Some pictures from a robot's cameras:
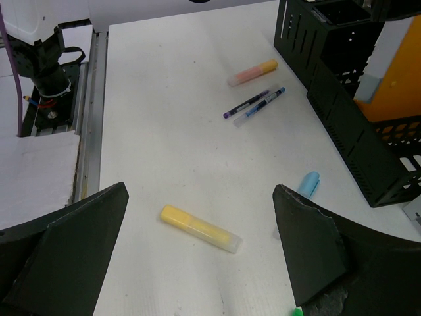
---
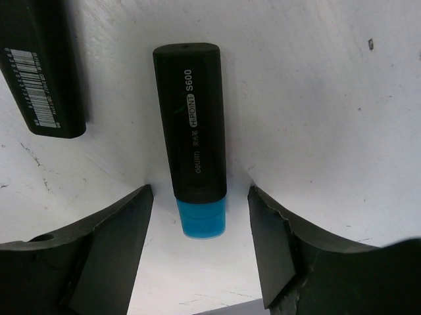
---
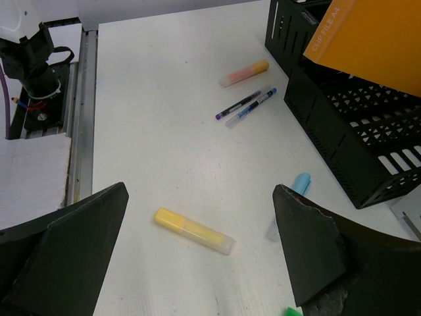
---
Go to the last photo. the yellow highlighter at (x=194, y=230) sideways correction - 1.7 centimeters to the left
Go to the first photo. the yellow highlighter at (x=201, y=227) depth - 35.1 centimeters
